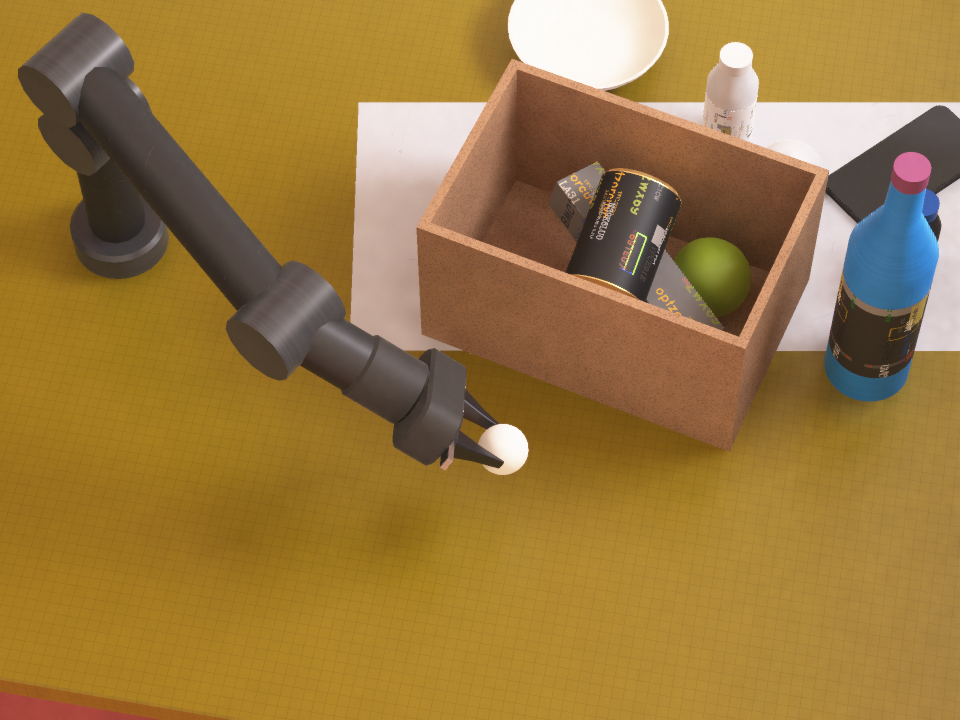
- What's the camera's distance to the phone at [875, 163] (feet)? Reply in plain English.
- The phone at [875, 163] sits 7.9ft from the camera.
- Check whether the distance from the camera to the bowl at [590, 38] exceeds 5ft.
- Yes
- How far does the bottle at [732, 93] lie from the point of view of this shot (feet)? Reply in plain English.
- The bottle at [732, 93] has a depth from the camera of 7.7ft.
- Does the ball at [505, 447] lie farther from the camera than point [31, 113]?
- No
